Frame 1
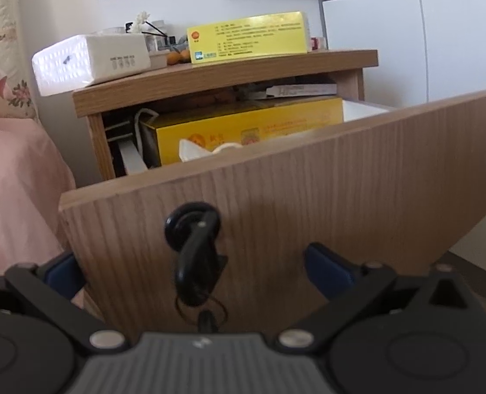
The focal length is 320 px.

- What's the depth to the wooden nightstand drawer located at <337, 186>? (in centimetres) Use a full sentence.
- Relative to the camera, the wooden nightstand drawer located at <337, 186> sits at a depth of 14.8 centimeters.
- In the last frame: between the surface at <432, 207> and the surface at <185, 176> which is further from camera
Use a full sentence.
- Given the surface at <432, 207> and the surface at <185, 176>, the farther one from the lens is the surface at <432, 207>.
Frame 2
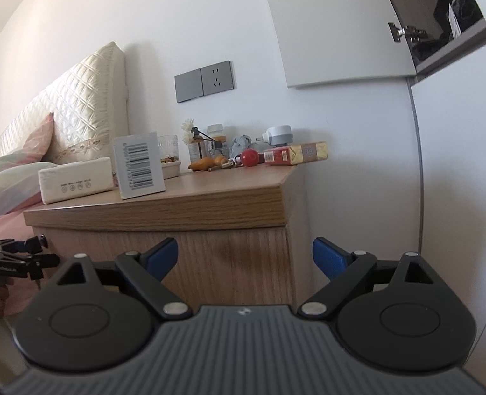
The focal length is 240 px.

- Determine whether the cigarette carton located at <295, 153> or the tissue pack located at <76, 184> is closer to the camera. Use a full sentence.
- The nearer to the camera, of the cigarette carton located at <295, 153> and the tissue pack located at <76, 184>, is the cigarette carton.
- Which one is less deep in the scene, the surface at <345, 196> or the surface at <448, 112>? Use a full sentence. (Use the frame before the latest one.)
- Between the surface at <345, 196> and the surface at <448, 112>, the lens is nearest to the surface at <345, 196>.
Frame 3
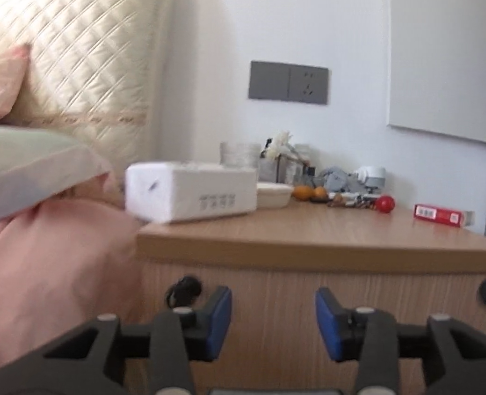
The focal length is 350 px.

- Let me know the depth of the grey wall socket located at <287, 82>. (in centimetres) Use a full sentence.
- The range from the camera to the grey wall socket located at <287, 82> is 72.7 centimeters.
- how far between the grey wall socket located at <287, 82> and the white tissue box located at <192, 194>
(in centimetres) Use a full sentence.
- The distance of the grey wall socket located at <287, 82> from the white tissue box located at <192, 194> is about 47.1 centimeters.
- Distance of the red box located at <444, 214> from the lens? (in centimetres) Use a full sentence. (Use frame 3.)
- Measured from the camera, the red box located at <444, 214> is 43.9 centimeters away.
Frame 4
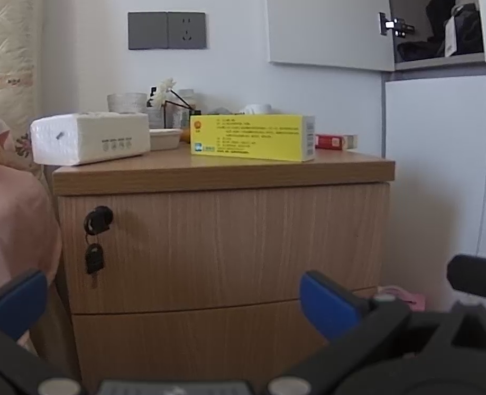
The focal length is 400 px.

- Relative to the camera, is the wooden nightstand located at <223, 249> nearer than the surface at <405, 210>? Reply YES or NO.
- YES.
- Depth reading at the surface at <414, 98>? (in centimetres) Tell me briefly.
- The surface at <414, 98> is at a depth of 85.6 centimeters.
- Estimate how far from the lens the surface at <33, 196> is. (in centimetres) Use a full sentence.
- The z-distance from the camera to the surface at <33, 196> is 53.7 centimeters.
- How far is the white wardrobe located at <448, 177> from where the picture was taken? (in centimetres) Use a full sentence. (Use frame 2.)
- Relative to the camera, the white wardrobe located at <448, 177> sits at a depth of 35.6 centimeters.
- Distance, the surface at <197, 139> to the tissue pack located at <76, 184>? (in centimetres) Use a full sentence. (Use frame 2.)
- The Euclidean distance from the surface at <197, 139> to the tissue pack located at <76, 184> measures 32.2 centimeters.
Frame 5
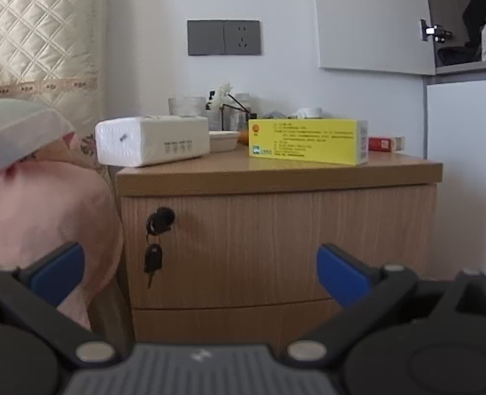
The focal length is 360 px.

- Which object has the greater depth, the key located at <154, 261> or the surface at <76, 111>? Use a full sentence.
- When the key located at <154, 261> and the surface at <76, 111> are compared by camera distance, the farther is the surface at <76, 111>.
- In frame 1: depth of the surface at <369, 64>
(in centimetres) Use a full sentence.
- The camera sees the surface at <369, 64> at a depth of 40.3 centimeters.
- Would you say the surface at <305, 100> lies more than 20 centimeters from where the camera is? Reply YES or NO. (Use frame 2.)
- YES.
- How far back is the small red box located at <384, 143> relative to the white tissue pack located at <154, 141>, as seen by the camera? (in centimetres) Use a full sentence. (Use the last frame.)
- The depth of the small red box located at <384, 143> exceeds that of the white tissue pack located at <154, 141> by 13.1 centimeters.
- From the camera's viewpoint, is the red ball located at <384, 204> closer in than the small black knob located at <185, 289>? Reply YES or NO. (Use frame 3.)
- NO.
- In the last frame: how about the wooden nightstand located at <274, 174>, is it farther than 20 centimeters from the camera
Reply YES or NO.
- YES.
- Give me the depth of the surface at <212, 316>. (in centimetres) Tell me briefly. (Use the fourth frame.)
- The surface at <212, 316> sits 45.5 centimeters from the camera.
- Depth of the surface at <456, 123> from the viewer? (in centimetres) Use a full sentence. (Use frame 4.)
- The picture puts the surface at <456, 123> at a depth of 72.8 centimeters.
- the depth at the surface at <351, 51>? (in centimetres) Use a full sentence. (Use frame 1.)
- Measured from the camera, the surface at <351, 51> is 37.9 centimeters away.
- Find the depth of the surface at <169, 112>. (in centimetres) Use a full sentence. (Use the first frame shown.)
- Looking through the camera, the surface at <169, 112> is about 37.8 centimeters away.
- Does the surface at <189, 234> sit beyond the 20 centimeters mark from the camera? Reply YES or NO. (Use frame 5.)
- YES.
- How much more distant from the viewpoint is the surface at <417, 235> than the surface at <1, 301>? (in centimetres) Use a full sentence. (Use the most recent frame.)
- How much farther the surface at <417, 235> is than the surface at <1, 301> from the camera: 37.1 centimeters.
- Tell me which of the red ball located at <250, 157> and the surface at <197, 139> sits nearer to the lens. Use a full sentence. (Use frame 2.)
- For the red ball located at <250, 157> versus the surface at <197, 139>, closer to the camera is the red ball located at <250, 157>.
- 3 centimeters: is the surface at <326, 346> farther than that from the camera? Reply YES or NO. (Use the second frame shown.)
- YES.
